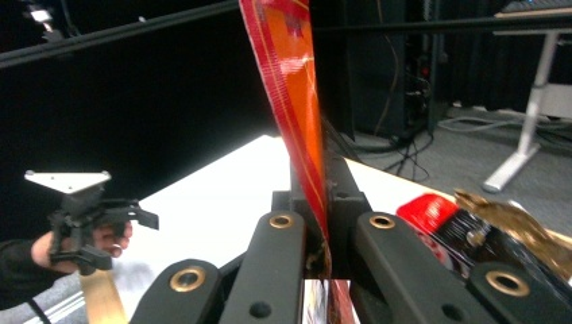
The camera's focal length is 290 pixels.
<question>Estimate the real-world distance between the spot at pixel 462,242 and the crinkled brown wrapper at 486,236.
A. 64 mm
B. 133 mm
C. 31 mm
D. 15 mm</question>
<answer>D</answer>
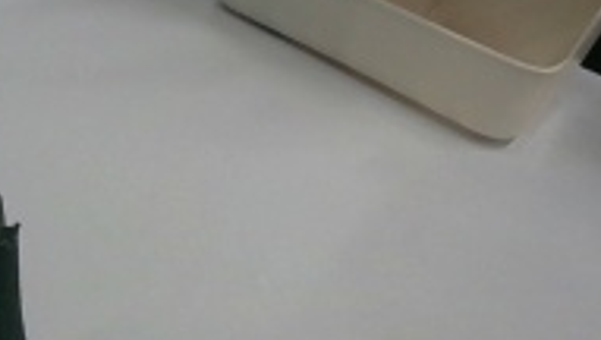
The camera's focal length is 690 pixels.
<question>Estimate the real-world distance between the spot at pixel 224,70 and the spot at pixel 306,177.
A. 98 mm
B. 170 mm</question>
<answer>A</answer>
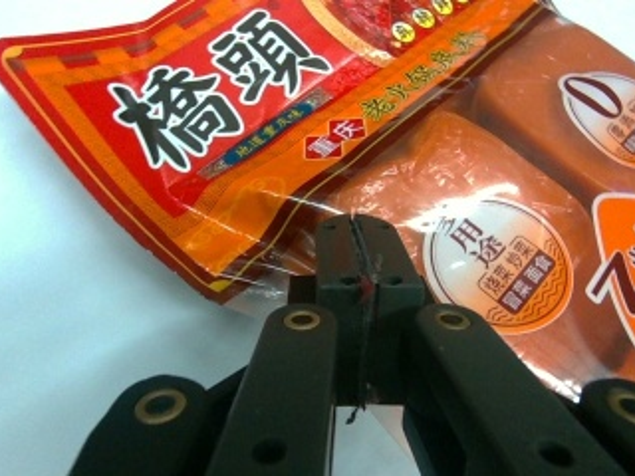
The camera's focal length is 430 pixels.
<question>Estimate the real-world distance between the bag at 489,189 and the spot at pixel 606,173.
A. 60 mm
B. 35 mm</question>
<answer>B</answer>
